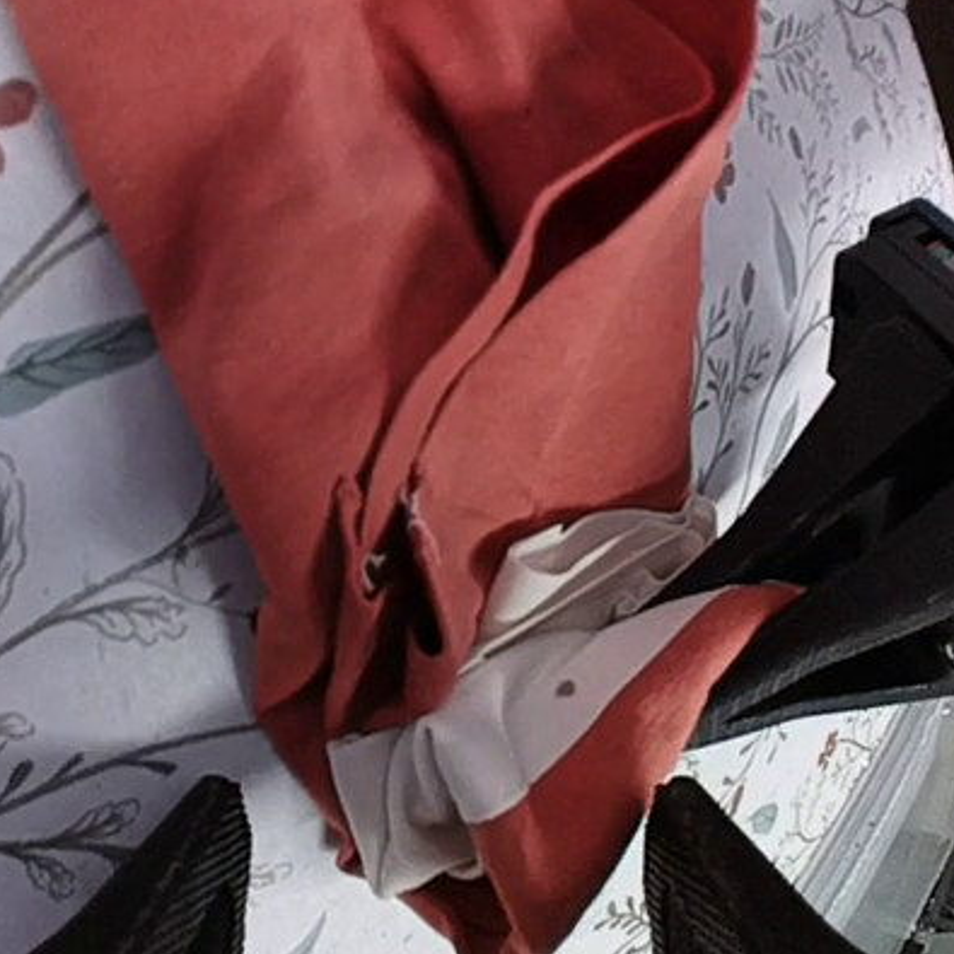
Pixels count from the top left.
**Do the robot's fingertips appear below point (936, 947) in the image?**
No.

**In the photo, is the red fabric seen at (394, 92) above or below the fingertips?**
Above.

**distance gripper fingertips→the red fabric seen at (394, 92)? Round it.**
9 cm.

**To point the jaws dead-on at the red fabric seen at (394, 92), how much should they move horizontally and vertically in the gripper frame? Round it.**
1 cm to the left and 8 cm up.

